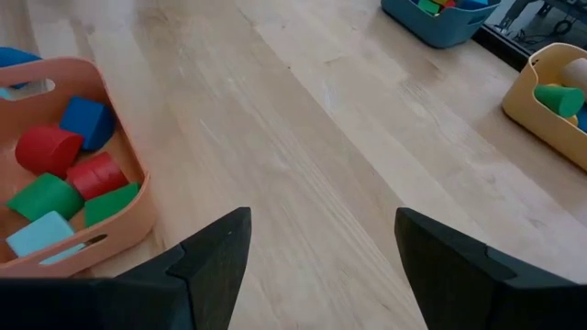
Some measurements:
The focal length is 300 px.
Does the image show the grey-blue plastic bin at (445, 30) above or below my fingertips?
The grey-blue plastic bin at (445, 30) appears above the fingertips in the image.
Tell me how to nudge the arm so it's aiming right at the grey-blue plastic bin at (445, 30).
Shift it 184 millimetres to the right and 85 millimetres up.
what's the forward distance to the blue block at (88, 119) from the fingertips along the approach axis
That'd be 137 millimetres.
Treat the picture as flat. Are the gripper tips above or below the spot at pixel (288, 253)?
The gripper tips appear above the spot at pixel (288, 253) in the picture.
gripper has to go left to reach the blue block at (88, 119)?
yes
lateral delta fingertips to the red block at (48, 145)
It comes to 190 millimetres to the left.
